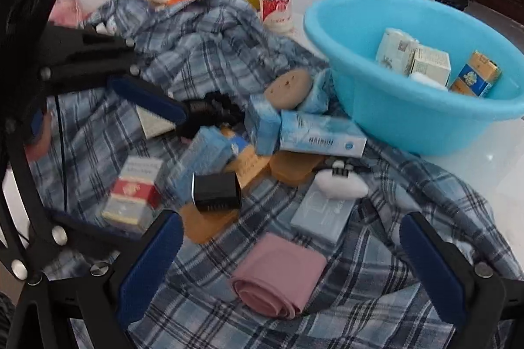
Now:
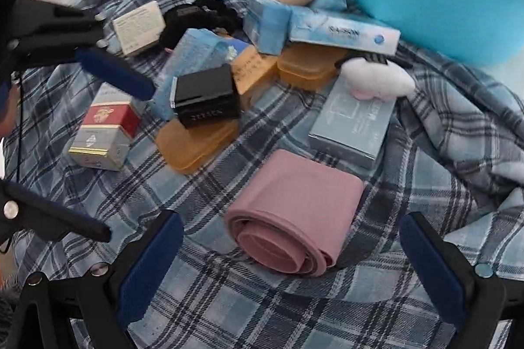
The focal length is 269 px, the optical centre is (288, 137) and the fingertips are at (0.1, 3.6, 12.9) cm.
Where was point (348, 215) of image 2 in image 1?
[313, 280]
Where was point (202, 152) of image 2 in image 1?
[212, 230]
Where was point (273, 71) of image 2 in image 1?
[266, 169]
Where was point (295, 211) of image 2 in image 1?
[277, 277]
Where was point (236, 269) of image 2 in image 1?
[236, 312]
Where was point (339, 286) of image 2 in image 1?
[304, 326]
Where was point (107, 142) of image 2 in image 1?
[137, 213]
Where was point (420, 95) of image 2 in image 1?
[376, 192]
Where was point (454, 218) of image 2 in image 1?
[393, 284]
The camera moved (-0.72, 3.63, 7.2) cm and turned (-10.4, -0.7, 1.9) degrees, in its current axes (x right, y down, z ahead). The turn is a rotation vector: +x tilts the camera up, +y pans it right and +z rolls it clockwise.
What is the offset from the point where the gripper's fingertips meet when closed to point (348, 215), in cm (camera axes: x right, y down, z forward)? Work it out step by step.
Match in image 1: (313, 280)
Lens distortion: large, but it mostly cancels out here
Corrected for the turn = (313, 280) rotated by (10.4, 0.7, -1.9) degrees = (318, 222)
Shift in x = 318 - 348 = -30 px
Pixels from centre = 318 - 288 = 30 px
Depth = (focal length · move right - pixels from centre · move ahead) / shift = (269 · (-0.72) - 30 · 7.2) / (-30) = (-193.68 - 216) / (-30) = -409.68 / (-30) = 13.7 cm
Right of the camera ≈ 3.2 cm
Down from the camera ≈ 4.2 cm
Offset = (right, down, depth) - fingertips = (3.2, 4.2, 13.7) - (0.1, 3.6, 12.9) = (3.1, 0.6, 0.8) cm
Would closing now pinch that exact spot? maybe
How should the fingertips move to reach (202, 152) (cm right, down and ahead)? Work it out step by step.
Match in image 1: (212, 230)
Lens distortion: too large to triangulate
Depth ≈ 17.9 cm
Right of the camera ≈ -6.0 cm
Down from the camera ≈ 1.1 cm
Offset = (right, down, depth) - fingertips = (-6.0, 1.1, 17.9) - (0.1, 3.6, 12.9) = (-6.1, -2.5, 5.0) cm
Would closing now pinch that exact spot? no
